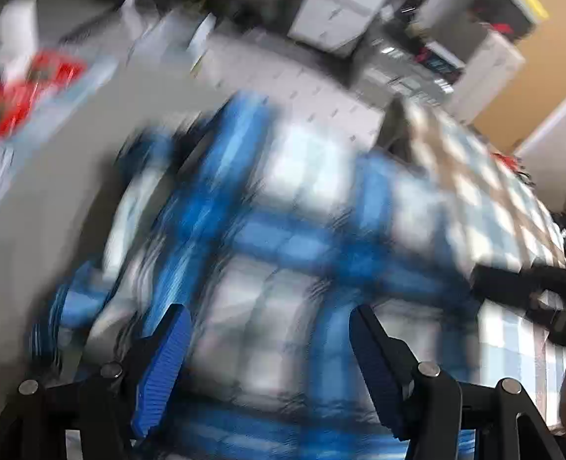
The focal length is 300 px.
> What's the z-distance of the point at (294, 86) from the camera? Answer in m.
1.114
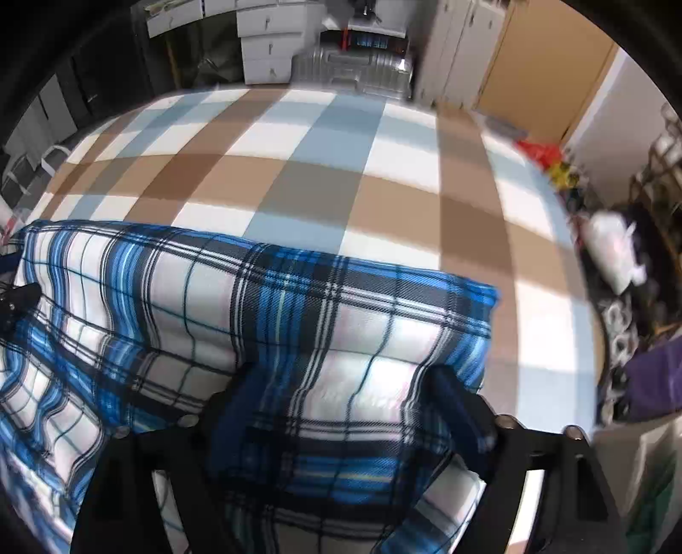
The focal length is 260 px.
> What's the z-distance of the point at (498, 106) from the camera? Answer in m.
1.124
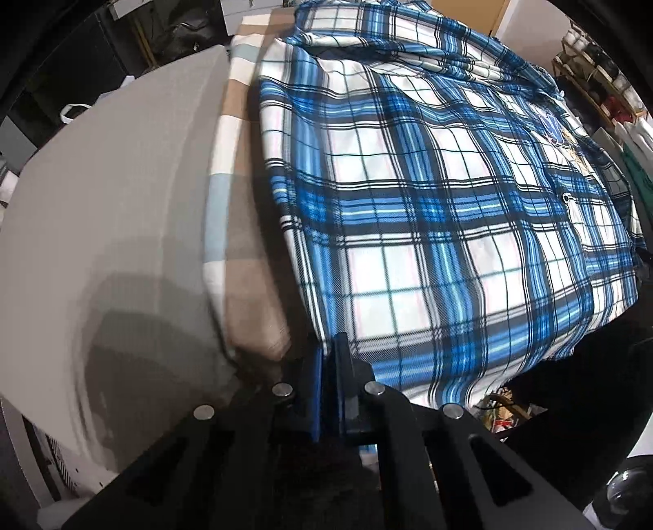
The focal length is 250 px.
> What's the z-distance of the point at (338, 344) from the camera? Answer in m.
0.097
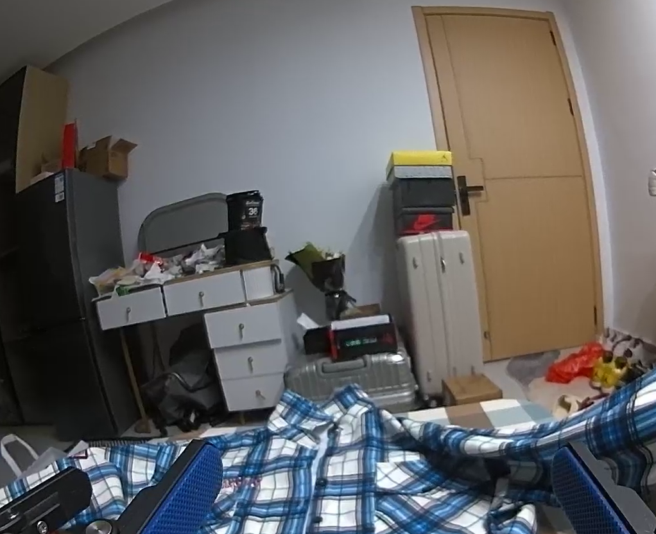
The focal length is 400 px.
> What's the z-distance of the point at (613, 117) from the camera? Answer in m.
1.585
